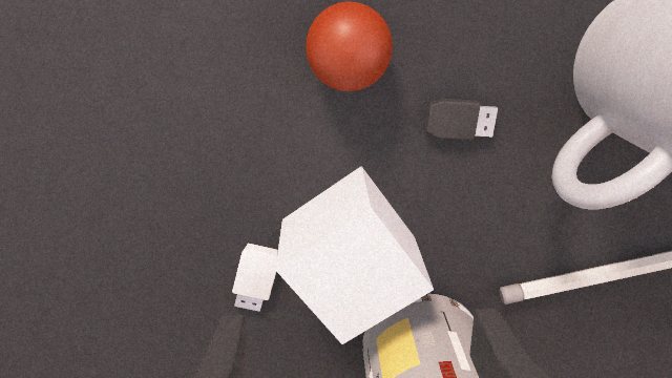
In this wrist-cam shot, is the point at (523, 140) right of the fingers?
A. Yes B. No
A.
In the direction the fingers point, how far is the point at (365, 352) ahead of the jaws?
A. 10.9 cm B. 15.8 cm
A.
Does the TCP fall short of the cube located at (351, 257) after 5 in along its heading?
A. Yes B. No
B.
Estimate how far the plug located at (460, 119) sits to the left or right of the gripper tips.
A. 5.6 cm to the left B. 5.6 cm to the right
B.
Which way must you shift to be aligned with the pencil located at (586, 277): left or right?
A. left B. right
B.
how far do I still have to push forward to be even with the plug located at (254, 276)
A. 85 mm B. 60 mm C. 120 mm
C.
